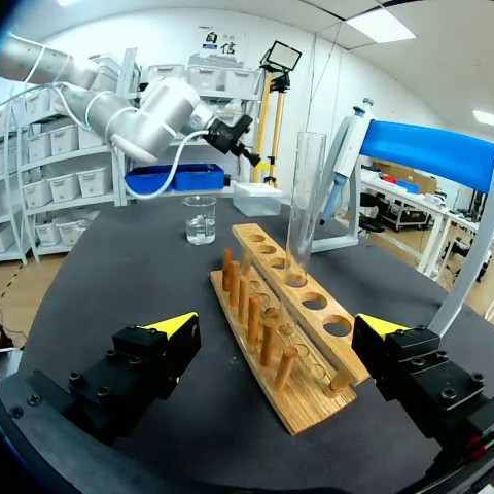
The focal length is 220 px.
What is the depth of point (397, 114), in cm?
300.0
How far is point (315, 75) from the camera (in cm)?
215.1
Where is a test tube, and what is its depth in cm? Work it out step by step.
Pixel: (307, 201)
Edge pixels: (290, 208), (321, 211)
Size in the image = sqrt((321 - 290)^2 + (211 - 208)^2) = 31 px
Physical size: about 2.4 cm
Distance from the camera = focal length * physical size / size in the image = 220 * 2.4 / 31 = 17.0 cm
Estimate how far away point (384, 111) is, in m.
2.858
